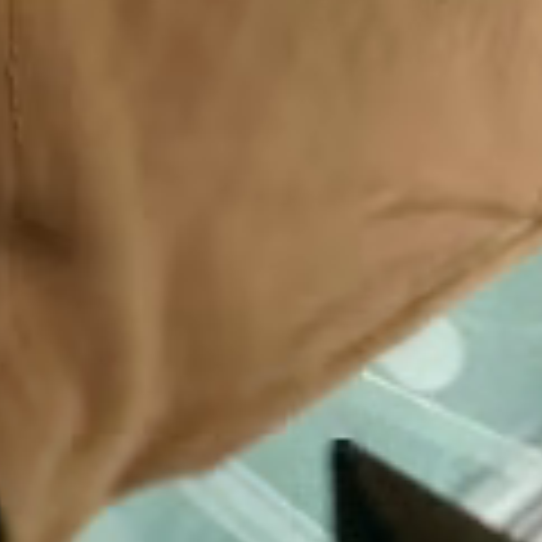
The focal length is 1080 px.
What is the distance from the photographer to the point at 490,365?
1.103ft

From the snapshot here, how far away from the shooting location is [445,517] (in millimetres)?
97

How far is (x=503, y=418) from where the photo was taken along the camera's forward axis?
1.228 ft

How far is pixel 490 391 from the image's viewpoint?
1.148ft

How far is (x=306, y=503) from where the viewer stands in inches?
11.23
